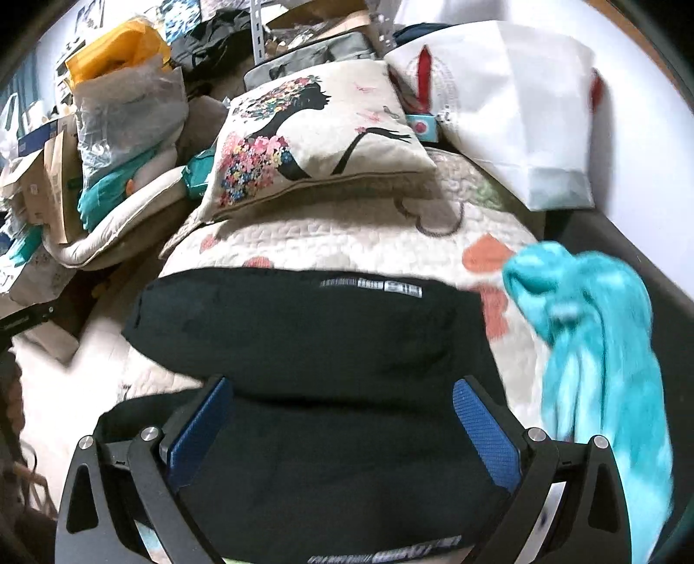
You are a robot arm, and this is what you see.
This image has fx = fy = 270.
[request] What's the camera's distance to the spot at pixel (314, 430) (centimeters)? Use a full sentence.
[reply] The spot at pixel (314, 430) sits 23.5 cm from the camera.
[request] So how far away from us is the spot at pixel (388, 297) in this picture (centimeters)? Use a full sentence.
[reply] The estimated depth of the spot at pixel (388, 297) from the camera is 30.3 cm.
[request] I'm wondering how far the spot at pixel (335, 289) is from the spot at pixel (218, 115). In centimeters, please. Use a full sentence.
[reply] The distance of the spot at pixel (218, 115) from the spot at pixel (335, 289) is about 72.8 cm.
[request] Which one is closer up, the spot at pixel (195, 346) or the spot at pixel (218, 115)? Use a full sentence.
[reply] The nearer to the camera, of the spot at pixel (195, 346) and the spot at pixel (218, 115), is the spot at pixel (195, 346).
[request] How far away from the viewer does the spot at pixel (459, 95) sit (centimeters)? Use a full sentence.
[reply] In camera coordinates, the spot at pixel (459, 95) has a depth of 33.1 cm.
